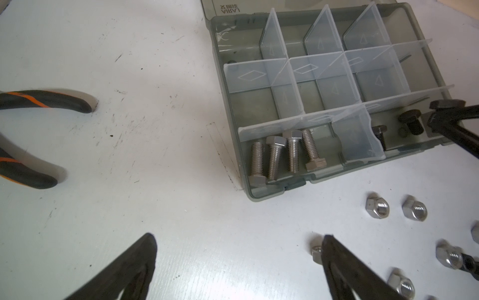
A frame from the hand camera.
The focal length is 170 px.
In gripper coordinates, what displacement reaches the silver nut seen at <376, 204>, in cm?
Move 18 cm right, 7 cm down and 10 cm forward.
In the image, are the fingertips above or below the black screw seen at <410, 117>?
In the image, the fingertips are below the black screw seen at <410, 117>.
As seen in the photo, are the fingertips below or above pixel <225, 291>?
In the photo, the fingertips are above pixel <225, 291>.
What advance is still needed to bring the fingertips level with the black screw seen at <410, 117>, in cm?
17 cm or so.
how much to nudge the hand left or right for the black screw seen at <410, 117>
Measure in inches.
Maybe 10 in right.
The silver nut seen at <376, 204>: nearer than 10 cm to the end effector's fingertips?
No.
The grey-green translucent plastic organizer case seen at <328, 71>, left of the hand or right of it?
I'm going with right.
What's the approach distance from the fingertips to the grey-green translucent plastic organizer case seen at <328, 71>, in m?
0.18 m.
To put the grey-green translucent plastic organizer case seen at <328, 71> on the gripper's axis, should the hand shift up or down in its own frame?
Move the gripper up.
